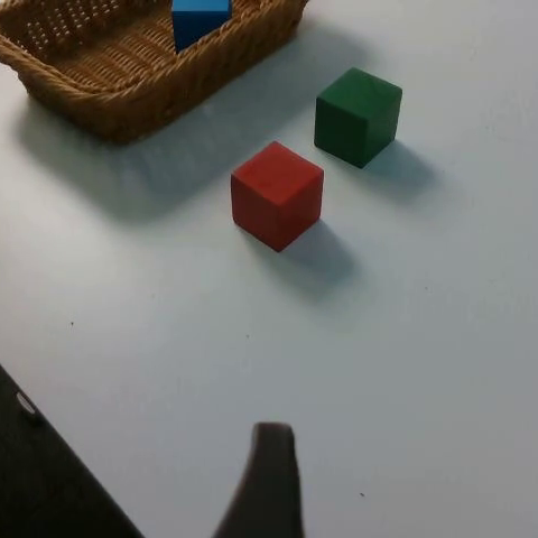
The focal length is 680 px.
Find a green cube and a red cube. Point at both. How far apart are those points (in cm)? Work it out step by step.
Green cube: at (358, 116), depth ~ 53.0 cm
Red cube: at (277, 194), depth ~ 48.1 cm
Offset across the image ~ 9.4 cm
Depth offset = 53.0 - 48.1 = 4.9 cm
Straight-line distance = sqrt(offset across the image**2 + depth offset**2) = sqrt(9.4**2 + 4.9**2) = 10.6 cm
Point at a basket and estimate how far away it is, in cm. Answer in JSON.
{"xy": [127, 89], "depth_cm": 53.0}
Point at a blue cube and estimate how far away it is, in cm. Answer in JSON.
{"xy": [198, 20], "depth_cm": 61.1}
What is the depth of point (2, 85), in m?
0.66
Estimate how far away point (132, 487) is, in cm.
40.5
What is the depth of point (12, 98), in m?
0.65
